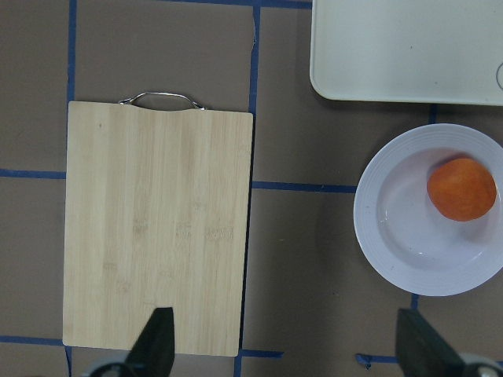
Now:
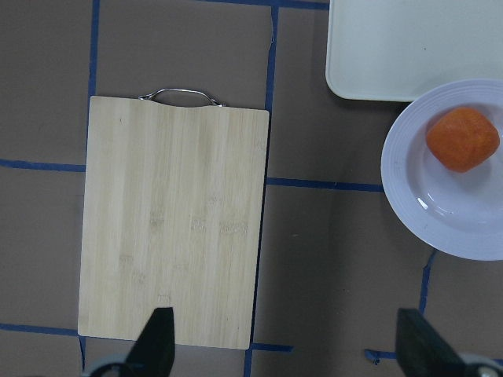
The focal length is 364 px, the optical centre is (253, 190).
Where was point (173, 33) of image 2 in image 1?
[152, 35]
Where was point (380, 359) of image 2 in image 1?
[372, 363]
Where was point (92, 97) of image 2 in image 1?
[71, 102]
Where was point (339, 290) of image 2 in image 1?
[329, 294]
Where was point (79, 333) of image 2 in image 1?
[64, 343]
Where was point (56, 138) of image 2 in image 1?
[36, 145]
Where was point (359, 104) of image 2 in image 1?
[345, 105]
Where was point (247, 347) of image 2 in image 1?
[235, 354]
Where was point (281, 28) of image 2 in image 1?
[264, 28]
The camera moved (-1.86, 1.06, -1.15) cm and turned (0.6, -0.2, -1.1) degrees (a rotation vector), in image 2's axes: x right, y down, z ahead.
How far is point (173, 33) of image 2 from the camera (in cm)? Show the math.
Match in image 1: (152, 35)
Lens distortion: small
Without the rotation = (152, 35) rotated by (-0.6, 0.2, 1.1) degrees = (157, 38)
Shift in x = 157 - 173 = -16 px
Pixels from centre = 157 - 253 = -96 px
Depth = (focal length * move right - pixels from centre * move ahead) / shift = (364 * (-1.86) - (-96) * (-1.15)) / (-16) = (-677.04 - 110.4) / (-16) = -787.44 / (-16) = 49.2 cm
